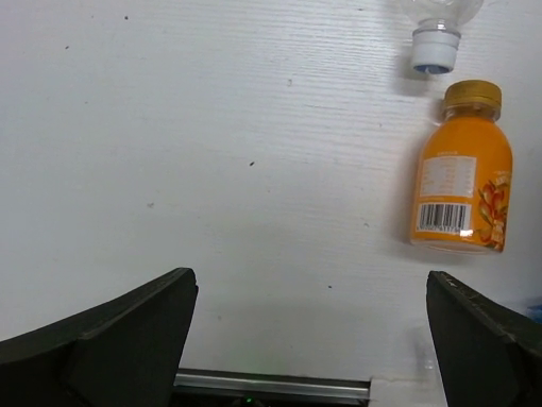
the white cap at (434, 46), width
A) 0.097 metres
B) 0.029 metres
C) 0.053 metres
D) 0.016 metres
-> B
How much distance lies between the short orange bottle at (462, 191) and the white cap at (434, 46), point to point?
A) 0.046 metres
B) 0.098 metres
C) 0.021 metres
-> B
